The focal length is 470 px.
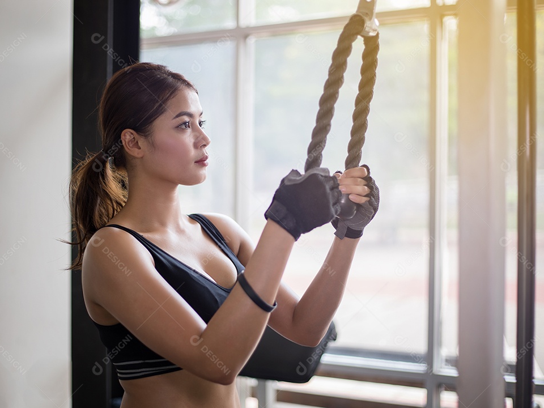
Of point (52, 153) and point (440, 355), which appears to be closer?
point (52, 153)

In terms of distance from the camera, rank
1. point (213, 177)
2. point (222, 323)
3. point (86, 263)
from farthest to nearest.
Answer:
point (213, 177) > point (86, 263) > point (222, 323)

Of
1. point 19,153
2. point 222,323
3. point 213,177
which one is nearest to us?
point 222,323

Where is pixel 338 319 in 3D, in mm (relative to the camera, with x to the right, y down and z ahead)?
(420, 738, 2980)

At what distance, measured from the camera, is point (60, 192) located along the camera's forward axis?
185cm

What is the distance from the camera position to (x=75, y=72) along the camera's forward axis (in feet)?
5.90

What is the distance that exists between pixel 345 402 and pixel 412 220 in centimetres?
129

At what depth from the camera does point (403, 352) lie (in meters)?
2.77

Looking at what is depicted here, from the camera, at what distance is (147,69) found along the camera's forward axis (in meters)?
1.21

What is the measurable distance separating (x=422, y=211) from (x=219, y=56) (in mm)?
1585

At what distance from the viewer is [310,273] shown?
302cm

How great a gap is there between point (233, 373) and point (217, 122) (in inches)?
90.3

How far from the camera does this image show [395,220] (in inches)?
111

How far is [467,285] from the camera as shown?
72 centimetres

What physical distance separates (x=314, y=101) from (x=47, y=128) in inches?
64.5

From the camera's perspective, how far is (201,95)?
302cm

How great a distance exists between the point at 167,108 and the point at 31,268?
101cm

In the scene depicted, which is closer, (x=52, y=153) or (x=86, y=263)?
(x=86, y=263)

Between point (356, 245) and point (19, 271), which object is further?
point (19, 271)

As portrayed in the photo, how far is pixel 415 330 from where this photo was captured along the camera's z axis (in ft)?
9.09

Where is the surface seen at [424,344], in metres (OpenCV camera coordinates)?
(0.88, 0.81, 2.72)

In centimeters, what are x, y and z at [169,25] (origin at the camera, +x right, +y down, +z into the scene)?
(-68, -118, 306)

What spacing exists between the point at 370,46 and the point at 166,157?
55 centimetres
